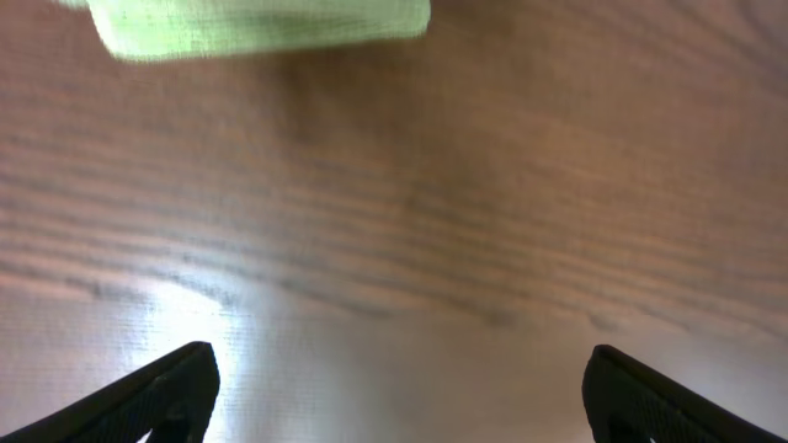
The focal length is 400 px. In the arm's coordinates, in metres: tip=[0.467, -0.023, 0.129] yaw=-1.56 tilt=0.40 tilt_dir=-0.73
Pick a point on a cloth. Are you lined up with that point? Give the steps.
Cloth: at (152, 30)
Spot straight below the gripper: (328, 244)
Error right in the picture ≈ -0.078 m
Error up in the picture ≈ 0.104 m
Picture right, in the arm's axes = (cos(yaw), sin(yaw)) = (cos(-1.56), sin(-1.56)) = (0.011, -1.000)
Picture up, in the arm's axes = (-sin(yaw), cos(yaw)) = (1.000, 0.011)
Move = error right × picture right + error up × picture up = -0.078 × (0.011, -1.000) + 0.104 × (1.000, 0.011) = (0.103, 0.079) m
Target = tip + move = (0.467, -0.023) + (0.103, 0.079) = (0.570, 0.056) m
Length of the move = √(0.103² + 0.079²) = 0.130 m
Lined up (within 0.02 m)? 0.130 ≥ 0.02, so no
